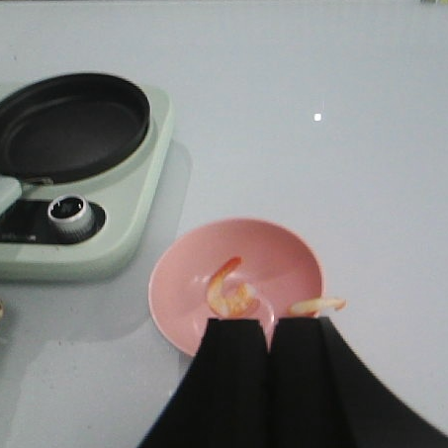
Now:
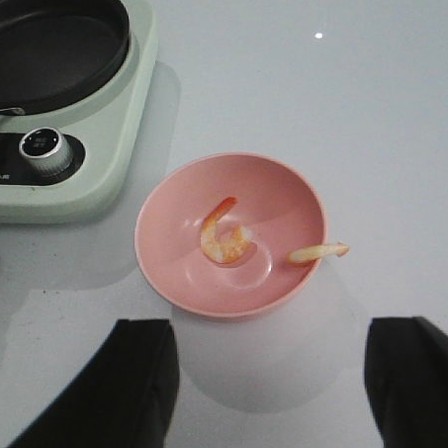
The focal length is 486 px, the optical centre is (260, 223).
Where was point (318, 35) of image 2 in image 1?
[317, 115]
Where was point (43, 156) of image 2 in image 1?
[68, 220]
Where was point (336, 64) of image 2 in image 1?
[332, 141]
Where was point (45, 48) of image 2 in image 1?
[74, 127]
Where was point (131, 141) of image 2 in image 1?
[146, 207]
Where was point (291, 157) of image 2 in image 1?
[291, 222]
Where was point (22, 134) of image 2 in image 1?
[50, 201]
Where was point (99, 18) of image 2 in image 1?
[122, 102]
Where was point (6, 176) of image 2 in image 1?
[33, 237]
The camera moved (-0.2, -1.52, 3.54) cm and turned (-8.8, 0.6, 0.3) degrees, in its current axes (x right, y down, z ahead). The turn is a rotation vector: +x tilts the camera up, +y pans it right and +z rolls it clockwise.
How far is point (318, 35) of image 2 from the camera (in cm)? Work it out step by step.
In image 1: (317, 115)
Lens distortion: small
With the camera's turn undone = (317, 115) rotated by (8.8, -0.6, -0.3) degrees = (314, 33)
Parallax in x = 314 - 318 = -4 px, too small to triangulate
Depth ~ 53.5 cm
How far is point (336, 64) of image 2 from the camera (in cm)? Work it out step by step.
In image 1: (332, 141)
Lens distortion: small
With the camera's turn undone = (332, 141) rotated by (8.8, -0.6, -0.3) degrees = (329, 61)
Parallax in x = 329 - 336 = -7 px, too small to triangulate
Depth ~ 50.9 cm
